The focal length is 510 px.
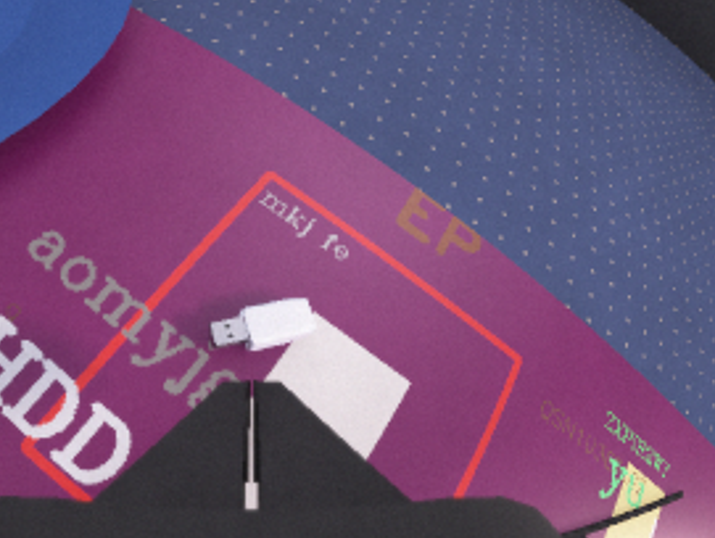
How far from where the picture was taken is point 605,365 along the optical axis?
23.6 cm

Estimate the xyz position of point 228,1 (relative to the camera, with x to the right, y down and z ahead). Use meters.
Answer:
(-0.067, -0.151, 0.253)

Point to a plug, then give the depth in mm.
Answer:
(265, 325), 169 mm

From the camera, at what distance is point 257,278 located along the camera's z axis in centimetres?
18.6

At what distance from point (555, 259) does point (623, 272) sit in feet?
0.189

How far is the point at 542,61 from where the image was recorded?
345 mm

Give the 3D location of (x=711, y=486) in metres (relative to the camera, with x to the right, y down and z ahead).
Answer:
(0.216, 0.124, 0.236)

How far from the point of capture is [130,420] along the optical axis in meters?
0.147

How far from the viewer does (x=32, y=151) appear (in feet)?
0.565

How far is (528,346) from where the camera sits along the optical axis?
0.725 ft

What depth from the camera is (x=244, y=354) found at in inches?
6.77

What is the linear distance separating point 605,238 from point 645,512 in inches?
5.95

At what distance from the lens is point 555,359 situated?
0.735 feet
